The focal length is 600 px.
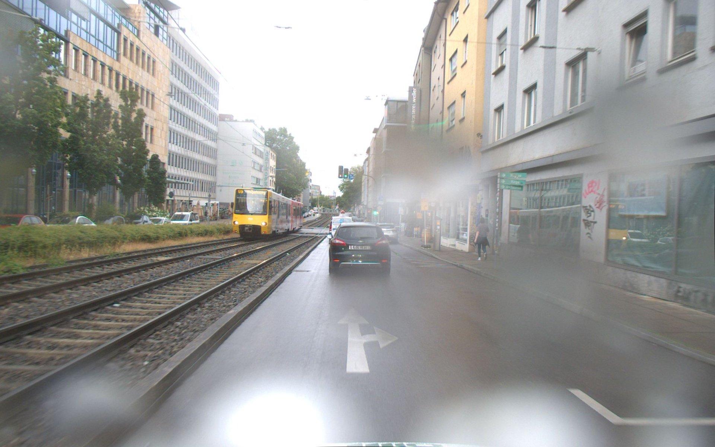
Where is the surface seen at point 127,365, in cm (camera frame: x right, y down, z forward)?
(-253, 149, 645)

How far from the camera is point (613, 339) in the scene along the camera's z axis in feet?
27.5

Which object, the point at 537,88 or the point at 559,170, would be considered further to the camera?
the point at 537,88

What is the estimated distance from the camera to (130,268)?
718 inches

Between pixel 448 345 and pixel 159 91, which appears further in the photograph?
pixel 159 91

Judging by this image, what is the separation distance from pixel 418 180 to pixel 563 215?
35901 mm

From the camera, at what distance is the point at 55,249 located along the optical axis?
17879 mm

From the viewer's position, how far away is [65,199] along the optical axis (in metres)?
43.7

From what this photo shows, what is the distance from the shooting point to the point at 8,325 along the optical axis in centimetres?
836

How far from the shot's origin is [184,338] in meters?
7.52

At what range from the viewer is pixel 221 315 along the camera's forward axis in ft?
30.8

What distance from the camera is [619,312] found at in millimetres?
9999

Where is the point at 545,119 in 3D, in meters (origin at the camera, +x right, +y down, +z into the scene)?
(5.96, -3.12, 19.64)

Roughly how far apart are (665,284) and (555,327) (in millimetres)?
3905

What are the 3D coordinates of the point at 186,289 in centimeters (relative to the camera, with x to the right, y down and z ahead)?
(-399, 149, 1352)

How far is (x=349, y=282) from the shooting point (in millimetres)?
15650

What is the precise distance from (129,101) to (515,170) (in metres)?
35.5

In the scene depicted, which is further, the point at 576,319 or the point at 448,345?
the point at 576,319

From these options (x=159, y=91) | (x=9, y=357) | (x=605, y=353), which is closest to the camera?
(x=9, y=357)

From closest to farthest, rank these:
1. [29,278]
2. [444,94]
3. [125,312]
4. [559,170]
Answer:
[125,312] < [29,278] < [559,170] < [444,94]

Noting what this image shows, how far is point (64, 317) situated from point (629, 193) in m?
11.6

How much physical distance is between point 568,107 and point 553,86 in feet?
3.96

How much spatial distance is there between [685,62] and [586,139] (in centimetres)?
523
